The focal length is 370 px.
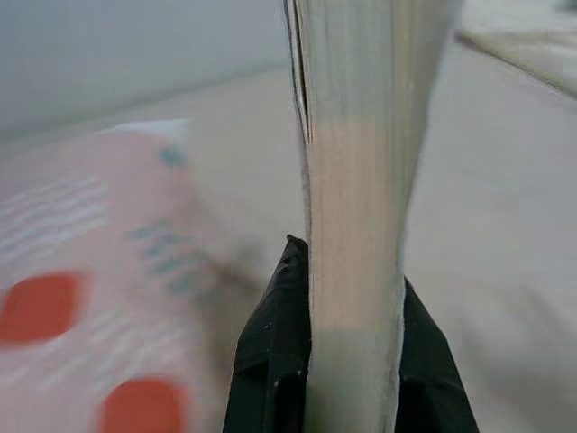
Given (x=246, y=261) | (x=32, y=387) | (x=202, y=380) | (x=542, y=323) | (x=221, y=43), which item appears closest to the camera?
(x=32, y=387)

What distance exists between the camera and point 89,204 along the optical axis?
0.36m

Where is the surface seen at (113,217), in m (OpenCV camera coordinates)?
(-0.166, 0.000, 0.349)

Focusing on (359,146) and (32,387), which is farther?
(32,387)

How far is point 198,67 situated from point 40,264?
627mm

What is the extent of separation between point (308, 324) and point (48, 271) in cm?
29.3

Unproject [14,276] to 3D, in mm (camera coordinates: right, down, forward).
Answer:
(-212, 45, 286)

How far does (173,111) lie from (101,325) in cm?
63.2

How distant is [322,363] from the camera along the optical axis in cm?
6.4

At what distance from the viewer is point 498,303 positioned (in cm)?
38.2

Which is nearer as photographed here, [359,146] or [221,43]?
[359,146]

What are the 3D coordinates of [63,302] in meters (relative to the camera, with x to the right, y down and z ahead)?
(-0.164, 0.061, 0.269)

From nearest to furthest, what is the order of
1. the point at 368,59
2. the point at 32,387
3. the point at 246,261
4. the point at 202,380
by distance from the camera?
the point at 368,59 < the point at 32,387 < the point at 202,380 < the point at 246,261

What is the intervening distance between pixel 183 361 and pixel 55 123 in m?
0.77

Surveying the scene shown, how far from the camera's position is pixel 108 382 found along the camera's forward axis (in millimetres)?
237

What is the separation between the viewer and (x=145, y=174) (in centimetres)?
43.5

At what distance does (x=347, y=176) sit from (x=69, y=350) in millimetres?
255

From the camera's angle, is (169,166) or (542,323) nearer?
(542,323)

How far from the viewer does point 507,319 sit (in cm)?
36.8

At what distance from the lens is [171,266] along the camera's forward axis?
34.5 centimetres

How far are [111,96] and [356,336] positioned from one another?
2.936 feet

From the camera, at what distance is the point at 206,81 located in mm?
825

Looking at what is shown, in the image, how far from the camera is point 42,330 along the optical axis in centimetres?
25.1
